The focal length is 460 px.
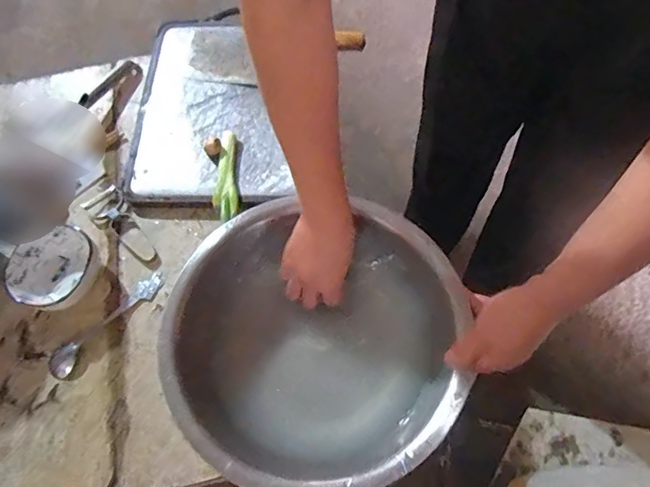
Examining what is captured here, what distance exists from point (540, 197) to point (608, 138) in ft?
0.532

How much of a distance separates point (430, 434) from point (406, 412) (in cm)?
7.0

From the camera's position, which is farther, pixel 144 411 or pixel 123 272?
pixel 123 272

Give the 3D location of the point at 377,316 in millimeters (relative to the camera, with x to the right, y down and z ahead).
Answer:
(62, 88, 550)

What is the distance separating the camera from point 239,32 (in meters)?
0.779

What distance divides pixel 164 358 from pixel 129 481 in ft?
0.507

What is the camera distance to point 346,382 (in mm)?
534

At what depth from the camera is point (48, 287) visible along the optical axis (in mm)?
606

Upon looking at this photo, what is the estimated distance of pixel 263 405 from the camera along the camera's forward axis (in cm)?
53.0

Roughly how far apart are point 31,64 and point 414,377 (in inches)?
61.19

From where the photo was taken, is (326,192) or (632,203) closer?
(632,203)

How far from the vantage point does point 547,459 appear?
931mm

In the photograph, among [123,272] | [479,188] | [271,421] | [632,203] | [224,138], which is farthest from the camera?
[479,188]

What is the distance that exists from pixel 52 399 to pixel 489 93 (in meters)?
0.689

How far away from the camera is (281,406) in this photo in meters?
0.528

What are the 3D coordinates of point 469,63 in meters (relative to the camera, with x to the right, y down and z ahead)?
(0.188, -0.234, 0.599)

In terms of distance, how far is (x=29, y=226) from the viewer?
0.593m

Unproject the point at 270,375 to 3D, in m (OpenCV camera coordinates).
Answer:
(-0.064, 0.156, 0.546)

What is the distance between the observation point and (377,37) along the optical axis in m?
1.348

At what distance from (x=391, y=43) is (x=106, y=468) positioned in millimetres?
1268

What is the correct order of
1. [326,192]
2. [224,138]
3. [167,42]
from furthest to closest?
[167,42]
[224,138]
[326,192]

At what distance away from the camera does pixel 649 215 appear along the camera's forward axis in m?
0.325

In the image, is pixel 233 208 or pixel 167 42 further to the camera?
pixel 167 42
